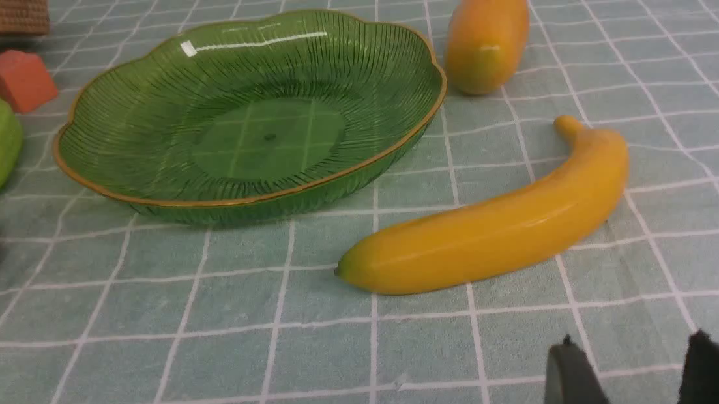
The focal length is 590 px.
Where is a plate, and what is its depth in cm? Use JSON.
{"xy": [247, 124], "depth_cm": 43.4}
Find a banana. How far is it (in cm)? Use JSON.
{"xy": [464, 245], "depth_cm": 27.8}
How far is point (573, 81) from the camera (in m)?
0.440
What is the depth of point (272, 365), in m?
0.272
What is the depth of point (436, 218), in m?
0.291
